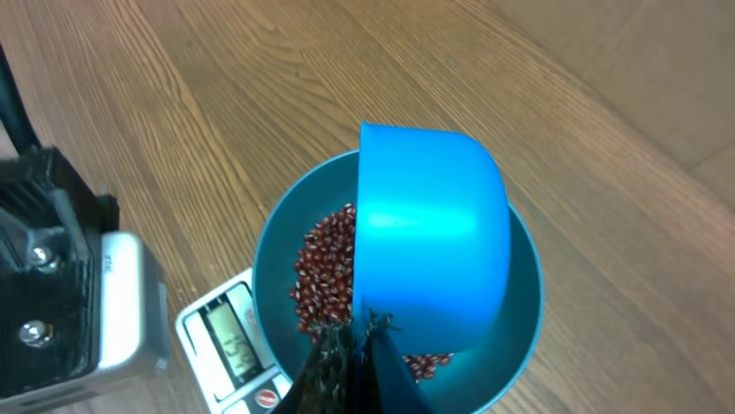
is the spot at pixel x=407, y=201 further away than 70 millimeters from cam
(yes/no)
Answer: Yes.
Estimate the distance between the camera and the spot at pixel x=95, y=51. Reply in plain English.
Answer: The spot at pixel x=95, y=51 has a depth from the camera of 414 millimeters.
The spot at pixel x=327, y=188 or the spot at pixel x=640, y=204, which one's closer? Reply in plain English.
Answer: In this photo, of the spot at pixel x=640, y=204 and the spot at pixel x=327, y=188, the one closer to the camera is the spot at pixel x=327, y=188.
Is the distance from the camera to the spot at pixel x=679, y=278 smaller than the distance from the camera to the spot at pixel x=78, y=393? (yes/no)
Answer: No.
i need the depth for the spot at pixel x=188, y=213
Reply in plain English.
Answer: The spot at pixel x=188, y=213 lies at roughly 334 millimeters from the camera.
